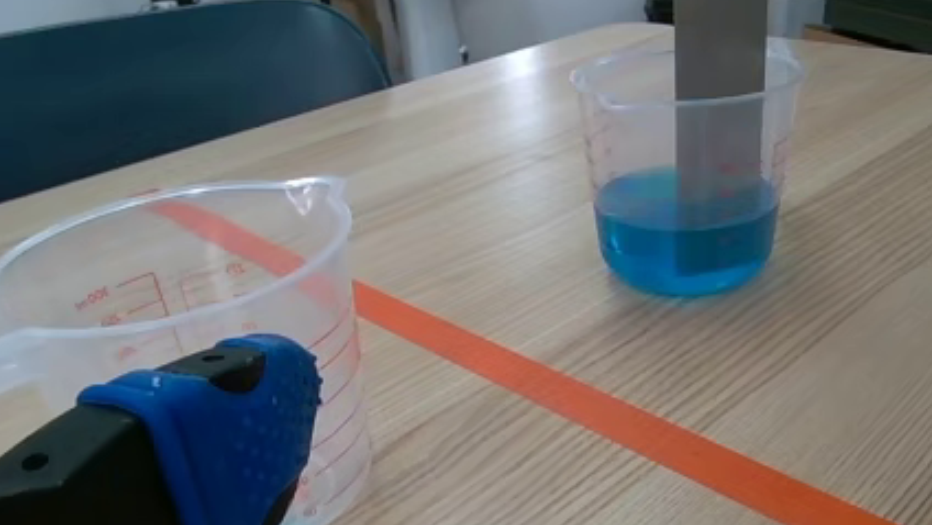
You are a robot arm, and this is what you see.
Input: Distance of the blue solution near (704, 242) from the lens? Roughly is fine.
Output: 349 mm
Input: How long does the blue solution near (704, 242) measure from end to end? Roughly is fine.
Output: 75 mm
